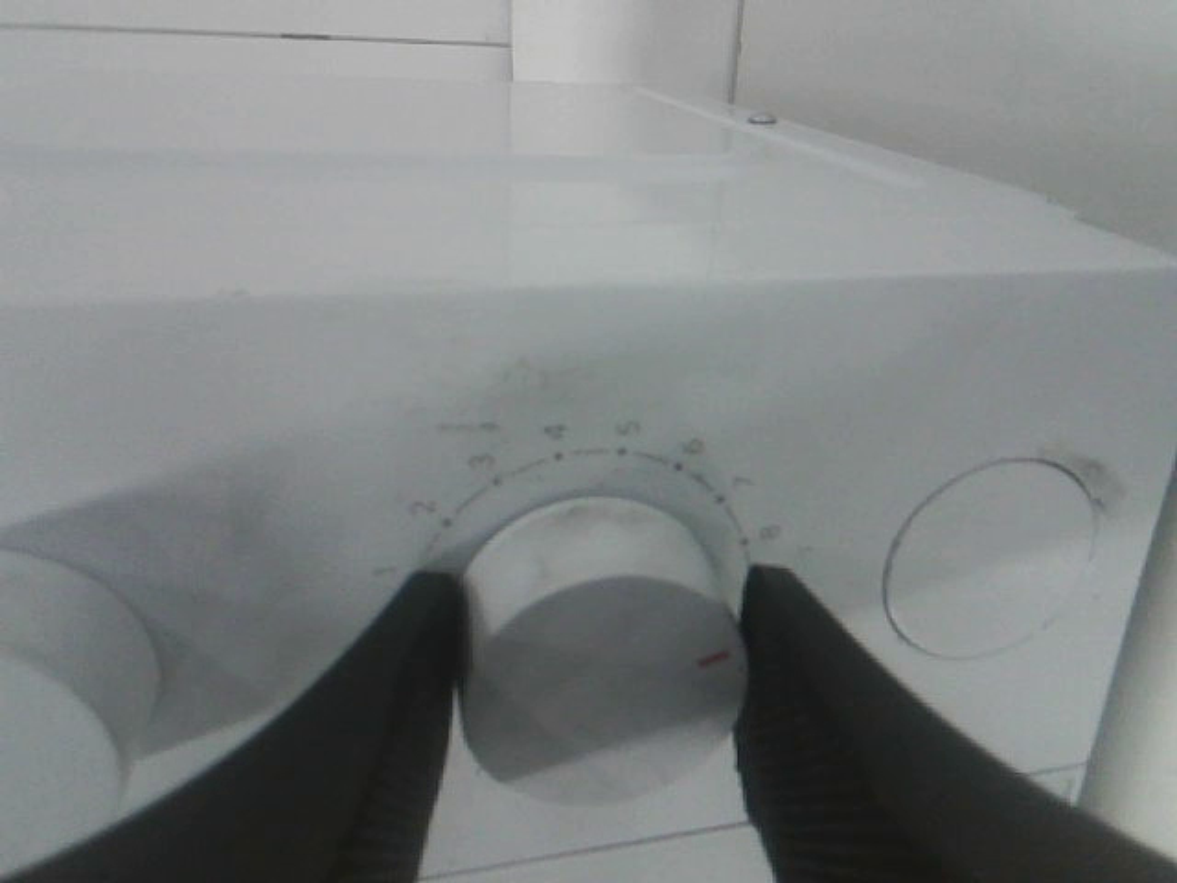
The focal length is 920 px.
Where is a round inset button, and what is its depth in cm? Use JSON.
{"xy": [994, 561], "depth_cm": 14.4}
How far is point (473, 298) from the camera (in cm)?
11.1
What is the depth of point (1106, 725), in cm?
18.4
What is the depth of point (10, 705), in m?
0.099
